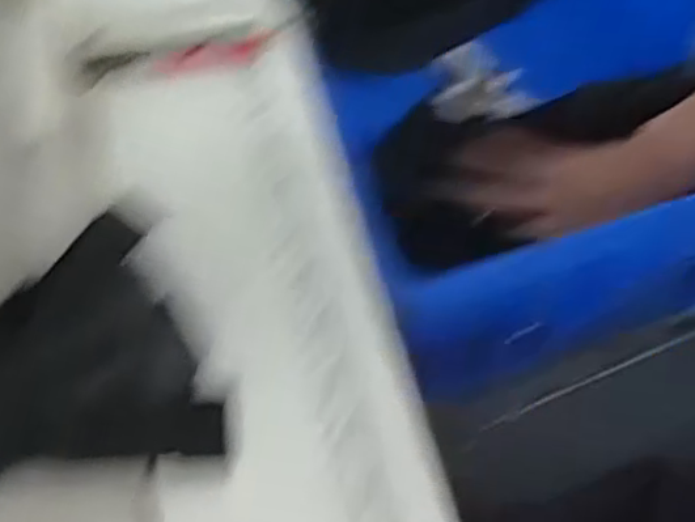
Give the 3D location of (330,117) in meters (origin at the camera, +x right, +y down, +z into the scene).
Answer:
(-0.009, -0.072, 0.432)

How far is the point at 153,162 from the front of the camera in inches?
16.53

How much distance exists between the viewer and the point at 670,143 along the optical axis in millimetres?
545

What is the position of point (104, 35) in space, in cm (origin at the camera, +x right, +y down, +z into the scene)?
(-12.9, -11.9, 44.9)

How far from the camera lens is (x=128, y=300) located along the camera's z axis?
0.380 m

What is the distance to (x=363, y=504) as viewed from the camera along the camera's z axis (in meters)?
0.342

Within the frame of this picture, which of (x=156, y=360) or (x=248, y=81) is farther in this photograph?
(x=248, y=81)

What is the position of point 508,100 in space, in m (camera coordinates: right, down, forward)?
(0.139, -0.140, 0.753)

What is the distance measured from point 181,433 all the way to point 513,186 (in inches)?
13.33

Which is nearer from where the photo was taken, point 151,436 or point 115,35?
point 151,436

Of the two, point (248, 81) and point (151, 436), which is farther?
point (248, 81)

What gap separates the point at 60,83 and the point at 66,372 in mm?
153

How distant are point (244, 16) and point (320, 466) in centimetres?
25.2

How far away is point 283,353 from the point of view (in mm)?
372

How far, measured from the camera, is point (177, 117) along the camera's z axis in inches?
17.33

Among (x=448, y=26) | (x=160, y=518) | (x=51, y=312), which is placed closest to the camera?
(x=160, y=518)

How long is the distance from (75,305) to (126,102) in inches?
4.64

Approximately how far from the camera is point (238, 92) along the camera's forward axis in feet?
1.466

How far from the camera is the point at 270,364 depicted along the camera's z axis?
0.369 metres

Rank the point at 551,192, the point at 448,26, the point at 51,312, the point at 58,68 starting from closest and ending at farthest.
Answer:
the point at 51,312 → the point at 58,68 → the point at 551,192 → the point at 448,26

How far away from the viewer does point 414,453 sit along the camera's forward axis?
0.353 m

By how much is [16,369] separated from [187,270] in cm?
8.4

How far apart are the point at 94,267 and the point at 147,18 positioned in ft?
0.507
